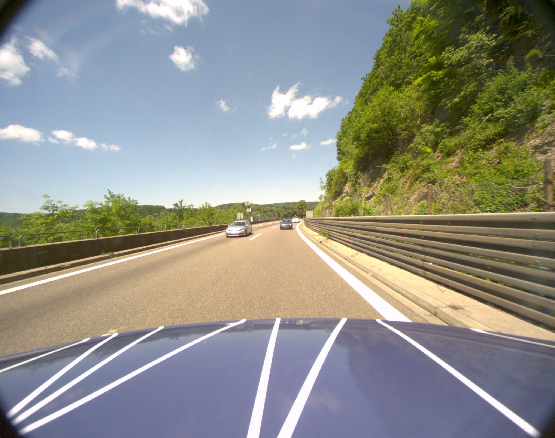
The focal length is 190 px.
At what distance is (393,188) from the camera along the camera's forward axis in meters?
13.9

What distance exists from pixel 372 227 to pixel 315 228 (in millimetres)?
14059

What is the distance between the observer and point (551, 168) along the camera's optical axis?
2.64 meters

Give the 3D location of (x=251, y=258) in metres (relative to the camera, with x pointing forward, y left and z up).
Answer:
(8.26, 1.14, -1.59)

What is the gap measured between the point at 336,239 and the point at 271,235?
8678mm

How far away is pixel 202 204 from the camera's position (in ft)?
119

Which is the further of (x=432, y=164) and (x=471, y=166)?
(x=432, y=164)

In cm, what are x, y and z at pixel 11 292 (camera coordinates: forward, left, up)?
(496, 679, -180)

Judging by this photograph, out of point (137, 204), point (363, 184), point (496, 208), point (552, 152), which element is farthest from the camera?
point (137, 204)

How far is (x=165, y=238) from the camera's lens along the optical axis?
43.2 ft

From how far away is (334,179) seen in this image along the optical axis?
1849 inches

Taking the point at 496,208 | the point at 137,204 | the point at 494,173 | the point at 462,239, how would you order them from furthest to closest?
the point at 137,204, the point at 494,173, the point at 496,208, the point at 462,239

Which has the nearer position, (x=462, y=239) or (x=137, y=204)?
(x=462, y=239)

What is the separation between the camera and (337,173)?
52198 millimetres

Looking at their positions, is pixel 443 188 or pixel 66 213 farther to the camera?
pixel 66 213

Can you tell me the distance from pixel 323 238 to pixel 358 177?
50.5 feet

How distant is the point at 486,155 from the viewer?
7.30 meters

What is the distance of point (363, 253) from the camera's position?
706cm

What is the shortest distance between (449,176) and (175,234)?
16217mm

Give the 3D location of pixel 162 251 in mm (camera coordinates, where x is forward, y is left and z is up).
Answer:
(10747, 6384, -1670)

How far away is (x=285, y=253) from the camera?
9.17m

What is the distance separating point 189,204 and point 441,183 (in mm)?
44568

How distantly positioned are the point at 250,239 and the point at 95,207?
11997 millimetres
